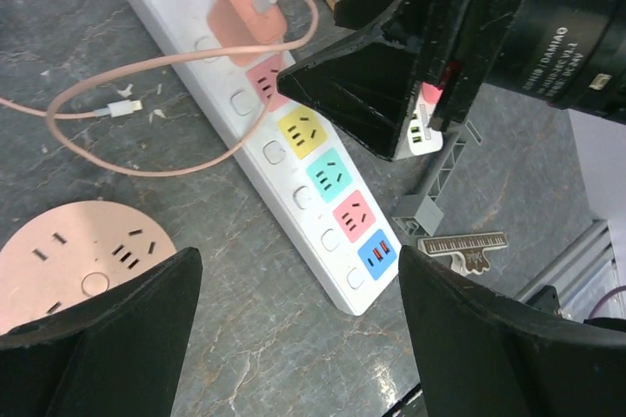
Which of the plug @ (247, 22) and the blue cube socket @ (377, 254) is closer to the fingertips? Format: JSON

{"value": "plug"}

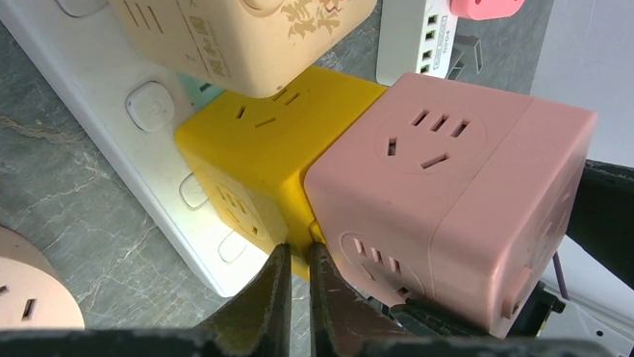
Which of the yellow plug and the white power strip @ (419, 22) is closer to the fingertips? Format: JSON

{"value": "yellow plug"}

